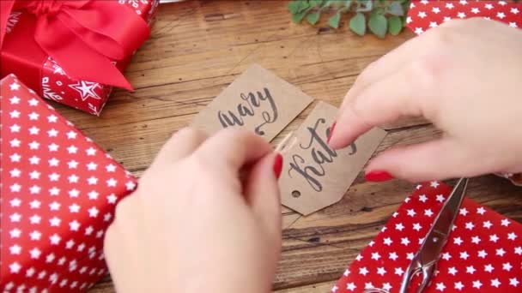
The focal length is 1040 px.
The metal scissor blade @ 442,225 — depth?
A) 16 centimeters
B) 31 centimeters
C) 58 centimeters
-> C) 58 centimeters
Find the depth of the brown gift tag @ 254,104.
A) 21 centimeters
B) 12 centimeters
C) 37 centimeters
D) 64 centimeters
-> D) 64 centimeters
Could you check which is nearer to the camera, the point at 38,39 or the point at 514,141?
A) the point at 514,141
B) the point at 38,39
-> A) the point at 514,141
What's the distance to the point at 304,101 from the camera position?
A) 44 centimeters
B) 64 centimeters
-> B) 64 centimeters
